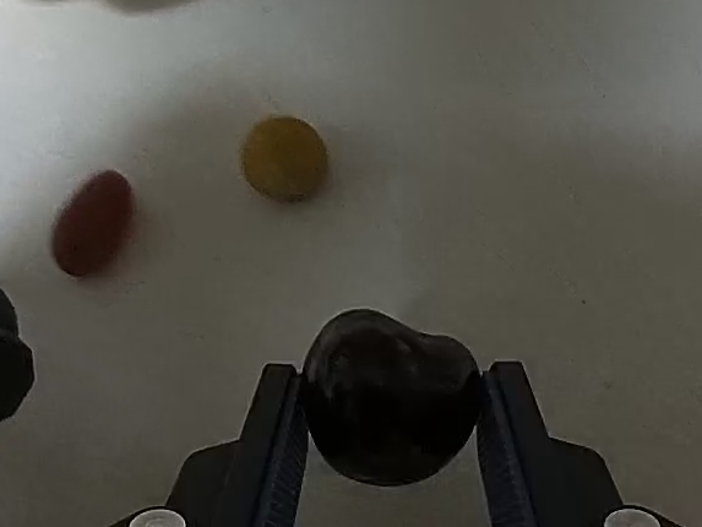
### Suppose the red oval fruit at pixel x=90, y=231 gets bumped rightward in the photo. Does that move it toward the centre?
Yes

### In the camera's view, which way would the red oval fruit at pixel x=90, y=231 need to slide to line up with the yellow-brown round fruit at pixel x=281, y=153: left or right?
Right

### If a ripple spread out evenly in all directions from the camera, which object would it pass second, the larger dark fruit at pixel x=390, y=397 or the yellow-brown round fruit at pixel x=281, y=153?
The yellow-brown round fruit

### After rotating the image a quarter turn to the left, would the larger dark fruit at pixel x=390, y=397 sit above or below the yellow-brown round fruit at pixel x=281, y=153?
Above

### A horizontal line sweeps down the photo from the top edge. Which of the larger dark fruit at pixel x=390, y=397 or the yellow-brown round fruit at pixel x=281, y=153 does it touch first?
The yellow-brown round fruit

